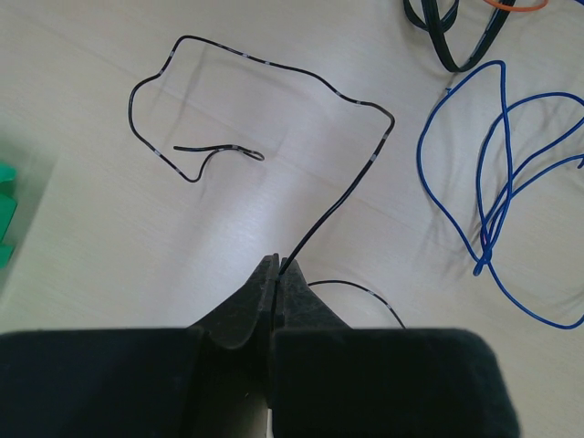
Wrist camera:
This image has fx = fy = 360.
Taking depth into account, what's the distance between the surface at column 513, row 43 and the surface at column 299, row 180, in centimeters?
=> Close to 13.6 cm.
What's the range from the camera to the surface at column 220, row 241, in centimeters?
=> About 20.8 cm.
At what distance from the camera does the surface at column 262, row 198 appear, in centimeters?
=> Close to 20.5 cm.
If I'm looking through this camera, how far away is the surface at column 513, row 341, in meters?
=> The surface at column 513, row 341 sits about 0.207 m away.
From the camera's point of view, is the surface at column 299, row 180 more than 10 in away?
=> No
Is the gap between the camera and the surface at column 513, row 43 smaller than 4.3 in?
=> No
